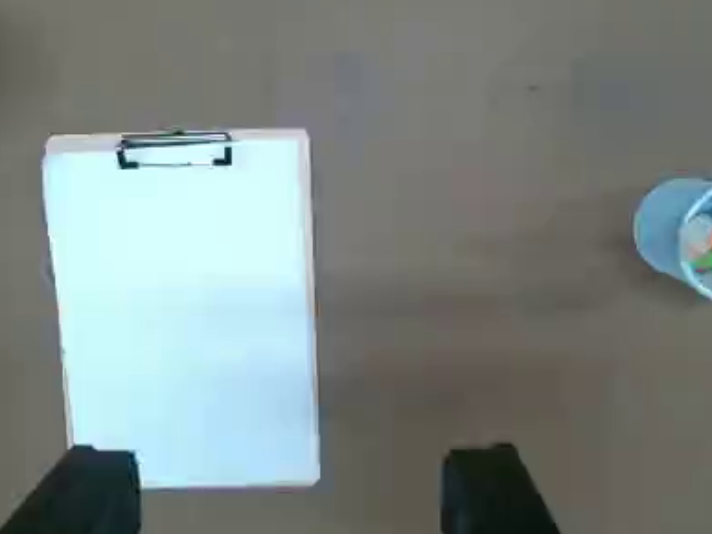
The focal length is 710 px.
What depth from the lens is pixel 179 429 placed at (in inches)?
24.53

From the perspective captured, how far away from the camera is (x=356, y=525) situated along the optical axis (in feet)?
2.095

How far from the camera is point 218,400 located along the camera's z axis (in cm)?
61.8

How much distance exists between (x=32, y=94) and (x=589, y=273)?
0.489 meters

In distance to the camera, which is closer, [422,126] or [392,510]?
[422,126]

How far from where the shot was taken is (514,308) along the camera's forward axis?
606 mm

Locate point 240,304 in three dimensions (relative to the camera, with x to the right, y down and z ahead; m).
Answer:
(-0.098, 0.032, 0.604)

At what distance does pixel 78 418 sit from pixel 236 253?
205mm

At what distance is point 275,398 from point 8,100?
33.7 cm

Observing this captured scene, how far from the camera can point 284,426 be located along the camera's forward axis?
0.621m

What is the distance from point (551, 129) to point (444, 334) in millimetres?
191

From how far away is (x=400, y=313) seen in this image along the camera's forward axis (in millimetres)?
607

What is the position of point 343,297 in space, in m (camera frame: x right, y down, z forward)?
(-0.011, 0.025, 0.605)

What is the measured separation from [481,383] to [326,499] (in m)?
0.170

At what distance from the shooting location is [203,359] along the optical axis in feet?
2.008

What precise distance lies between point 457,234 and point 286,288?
150mm

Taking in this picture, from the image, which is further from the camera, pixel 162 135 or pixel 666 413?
pixel 666 413

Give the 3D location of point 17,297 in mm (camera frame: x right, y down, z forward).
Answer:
(-292, 26, 606)

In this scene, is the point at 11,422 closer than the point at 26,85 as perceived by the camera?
No

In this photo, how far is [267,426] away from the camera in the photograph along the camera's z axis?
2.039 feet

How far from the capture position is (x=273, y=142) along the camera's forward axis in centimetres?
58.0
